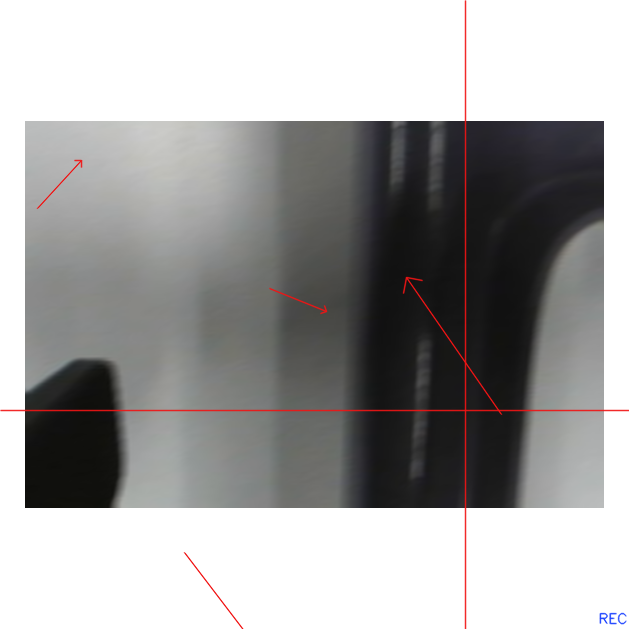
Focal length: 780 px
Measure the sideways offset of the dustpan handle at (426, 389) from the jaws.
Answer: right: 1.1 centimeters
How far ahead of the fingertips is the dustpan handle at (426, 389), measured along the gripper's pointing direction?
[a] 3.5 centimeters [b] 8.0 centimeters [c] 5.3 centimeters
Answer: a
